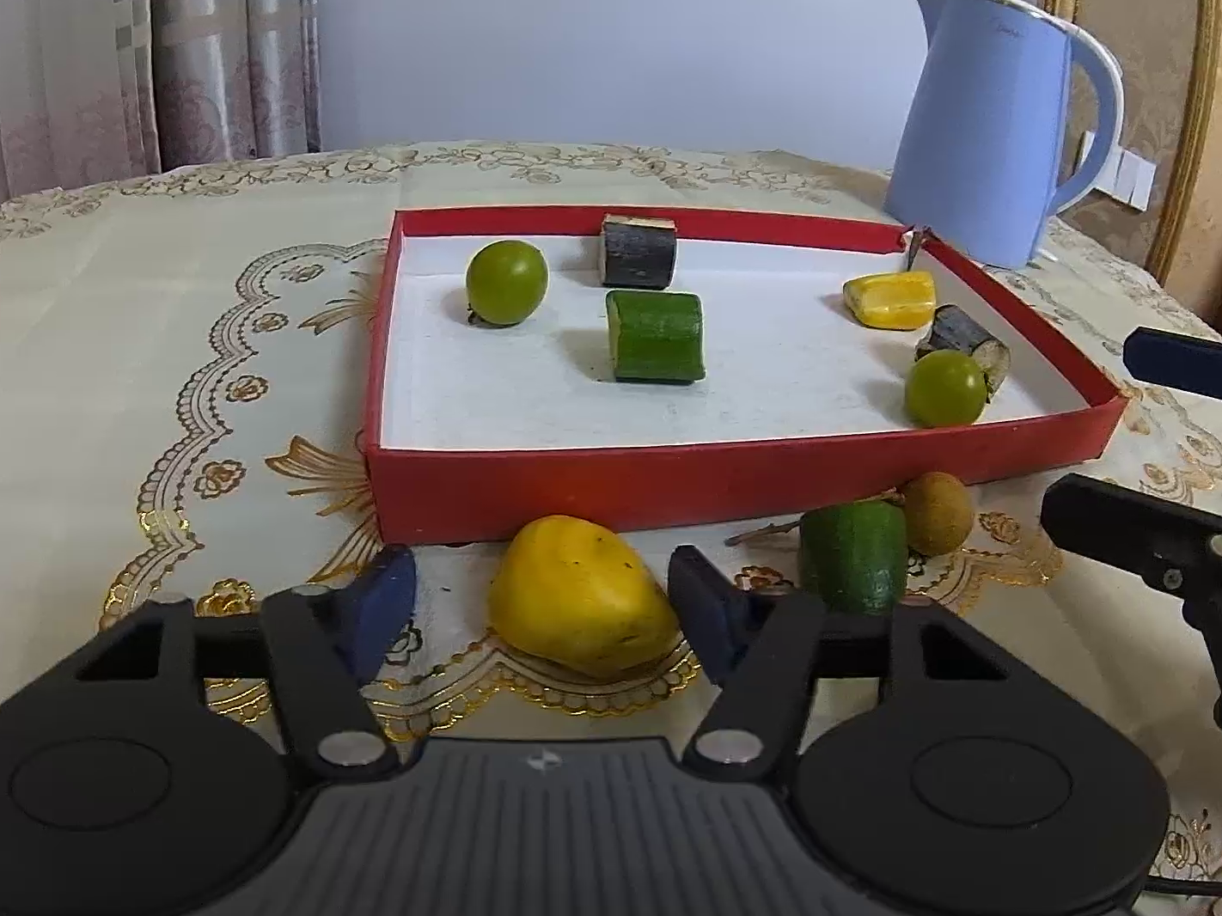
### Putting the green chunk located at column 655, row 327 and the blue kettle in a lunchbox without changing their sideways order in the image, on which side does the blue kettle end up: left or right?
right

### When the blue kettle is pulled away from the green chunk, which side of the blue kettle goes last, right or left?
left

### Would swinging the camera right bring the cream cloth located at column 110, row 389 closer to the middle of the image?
no

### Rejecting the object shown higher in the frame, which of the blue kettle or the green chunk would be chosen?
the green chunk

